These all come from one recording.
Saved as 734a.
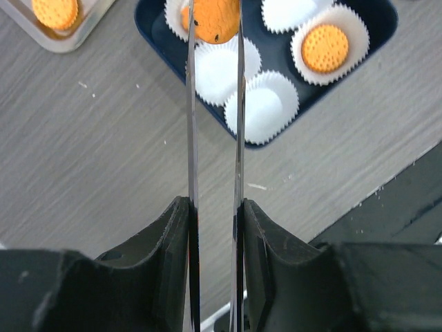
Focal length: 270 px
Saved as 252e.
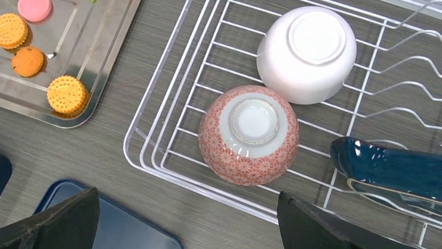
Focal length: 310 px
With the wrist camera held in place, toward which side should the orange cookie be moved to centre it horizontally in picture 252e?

right

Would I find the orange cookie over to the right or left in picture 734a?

right

